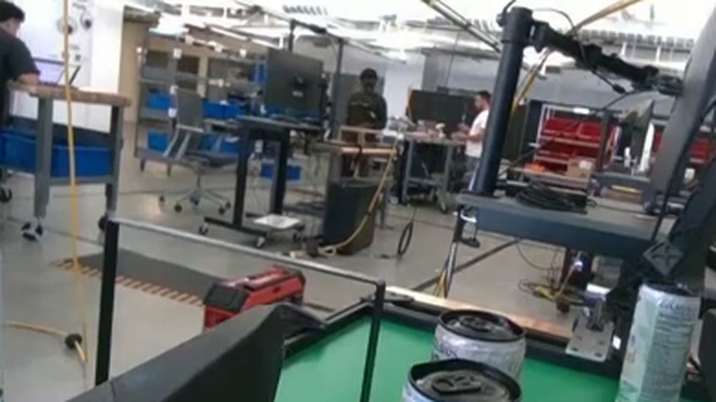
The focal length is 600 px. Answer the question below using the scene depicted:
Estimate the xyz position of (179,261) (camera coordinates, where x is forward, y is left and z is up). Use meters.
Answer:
(4.072, 1.152, -0.403)

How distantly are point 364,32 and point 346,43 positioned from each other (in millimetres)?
190

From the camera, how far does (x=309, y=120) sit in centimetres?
508.4

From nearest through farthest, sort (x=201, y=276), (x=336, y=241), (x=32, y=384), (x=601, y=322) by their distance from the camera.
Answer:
(x=601, y=322), (x=32, y=384), (x=201, y=276), (x=336, y=241)

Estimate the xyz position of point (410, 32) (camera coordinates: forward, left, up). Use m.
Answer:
(5.306, -0.477, 1.484)

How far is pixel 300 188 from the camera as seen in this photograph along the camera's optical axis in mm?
5458

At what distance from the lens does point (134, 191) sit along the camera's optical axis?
210.70 inches

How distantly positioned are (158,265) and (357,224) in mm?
1513

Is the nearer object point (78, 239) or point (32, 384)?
point (32, 384)

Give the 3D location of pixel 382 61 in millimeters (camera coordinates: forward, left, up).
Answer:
(5399, -239, 1241)

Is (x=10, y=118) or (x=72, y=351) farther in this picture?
(x=10, y=118)

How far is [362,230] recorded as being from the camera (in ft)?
15.721

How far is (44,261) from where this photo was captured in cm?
374.9

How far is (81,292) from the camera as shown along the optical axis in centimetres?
328.9

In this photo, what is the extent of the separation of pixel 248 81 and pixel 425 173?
174.9 centimetres

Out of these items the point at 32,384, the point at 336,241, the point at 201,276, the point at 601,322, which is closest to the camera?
the point at 601,322

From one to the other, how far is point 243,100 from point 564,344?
4.923 metres

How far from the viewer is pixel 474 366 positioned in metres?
0.289

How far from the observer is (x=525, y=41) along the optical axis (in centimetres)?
114.3

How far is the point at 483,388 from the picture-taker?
0.876ft

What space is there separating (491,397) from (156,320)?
298.7 cm

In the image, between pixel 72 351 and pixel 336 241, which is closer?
pixel 72 351

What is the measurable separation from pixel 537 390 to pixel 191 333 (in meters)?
2.496
